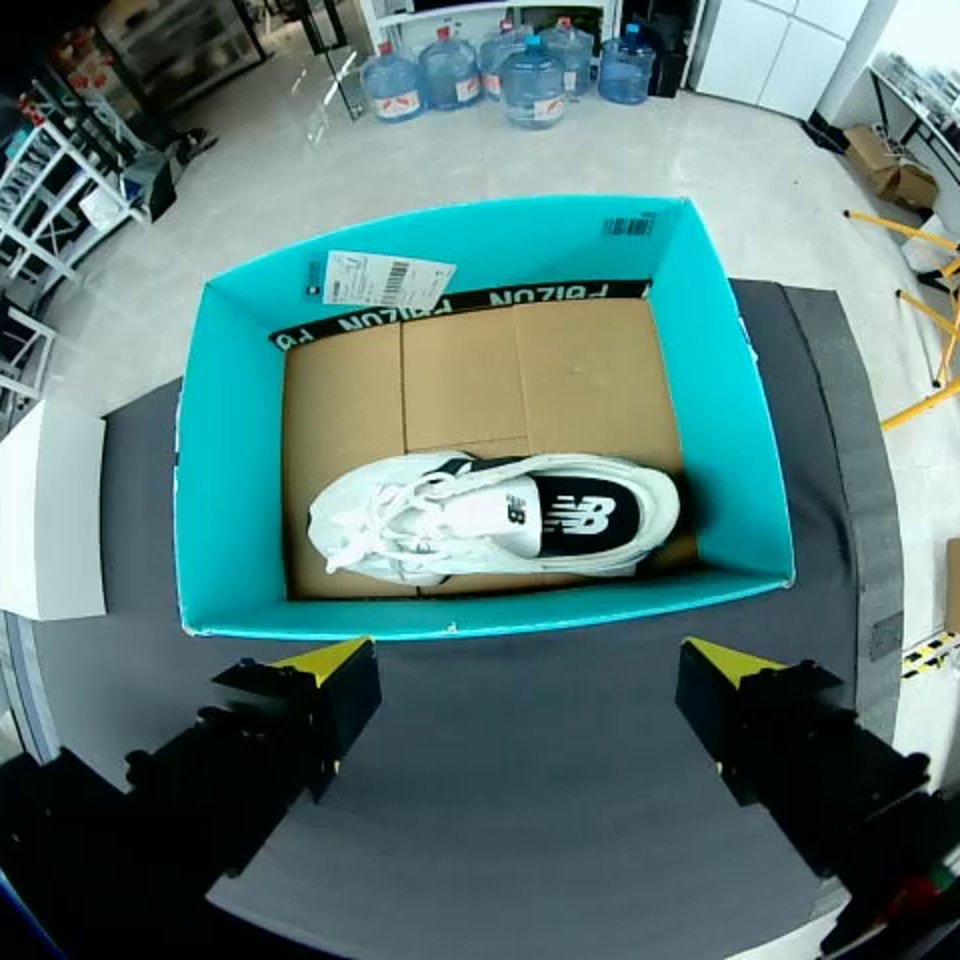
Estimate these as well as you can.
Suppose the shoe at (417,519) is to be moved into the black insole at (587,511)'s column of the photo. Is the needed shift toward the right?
yes
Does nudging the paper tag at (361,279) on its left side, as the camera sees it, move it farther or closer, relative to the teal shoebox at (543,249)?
closer
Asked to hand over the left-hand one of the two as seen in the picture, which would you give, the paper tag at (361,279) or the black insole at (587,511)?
the paper tag
